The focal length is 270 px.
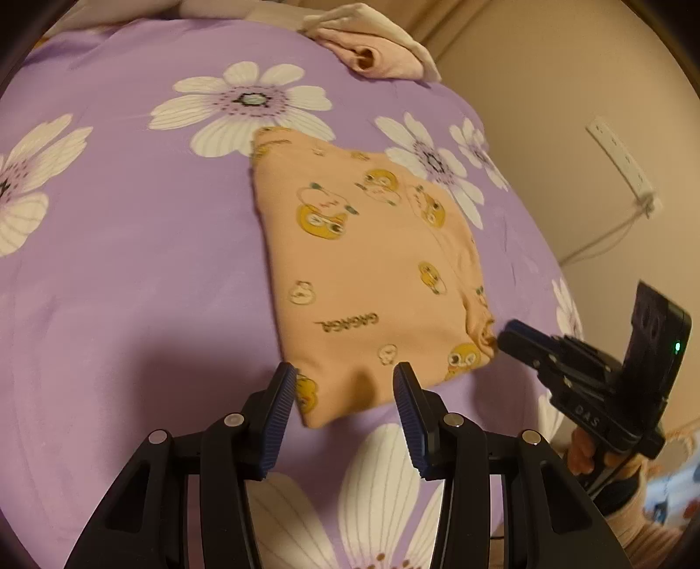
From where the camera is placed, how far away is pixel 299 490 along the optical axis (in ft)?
0.372

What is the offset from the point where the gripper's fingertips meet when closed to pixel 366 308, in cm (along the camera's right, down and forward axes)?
(1.0, -3.0, 2.3)

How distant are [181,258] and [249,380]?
0.085 m

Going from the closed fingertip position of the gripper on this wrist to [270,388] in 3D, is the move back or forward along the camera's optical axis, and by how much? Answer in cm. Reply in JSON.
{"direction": "back", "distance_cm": 3.5}

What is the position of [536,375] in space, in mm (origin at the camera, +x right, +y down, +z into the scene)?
(227, 92, 263)

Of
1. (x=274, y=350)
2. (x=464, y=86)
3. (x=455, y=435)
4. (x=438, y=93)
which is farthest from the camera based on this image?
(x=464, y=86)

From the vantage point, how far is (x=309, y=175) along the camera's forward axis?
7.12 inches

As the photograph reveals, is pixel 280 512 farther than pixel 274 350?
No

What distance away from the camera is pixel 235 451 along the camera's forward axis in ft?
0.214

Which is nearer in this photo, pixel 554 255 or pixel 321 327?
pixel 321 327

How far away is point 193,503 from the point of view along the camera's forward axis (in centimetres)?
8.6

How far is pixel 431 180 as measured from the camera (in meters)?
0.340

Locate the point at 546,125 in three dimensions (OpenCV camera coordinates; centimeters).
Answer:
(78.6, -69.7, 68.9)

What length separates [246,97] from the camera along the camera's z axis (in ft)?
0.810

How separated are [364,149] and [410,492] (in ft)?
1.142

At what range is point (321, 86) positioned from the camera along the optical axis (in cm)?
32.0

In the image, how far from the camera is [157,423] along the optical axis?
9.7 centimetres

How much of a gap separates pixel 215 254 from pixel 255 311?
47 mm

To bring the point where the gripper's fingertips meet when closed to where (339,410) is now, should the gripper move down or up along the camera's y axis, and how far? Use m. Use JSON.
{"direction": "down", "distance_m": 0.023}

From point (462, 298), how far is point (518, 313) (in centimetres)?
16.3

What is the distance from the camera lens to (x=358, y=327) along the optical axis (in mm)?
148

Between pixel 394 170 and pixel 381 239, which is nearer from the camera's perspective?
pixel 381 239

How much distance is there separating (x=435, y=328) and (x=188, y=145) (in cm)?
25.6

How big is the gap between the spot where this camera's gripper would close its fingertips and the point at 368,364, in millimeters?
21

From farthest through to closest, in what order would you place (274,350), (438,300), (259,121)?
1. (259,121)
2. (438,300)
3. (274,350)

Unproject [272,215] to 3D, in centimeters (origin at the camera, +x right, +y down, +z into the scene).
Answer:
(-4.7, -5.2, 15.5)

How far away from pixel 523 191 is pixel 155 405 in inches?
47.50
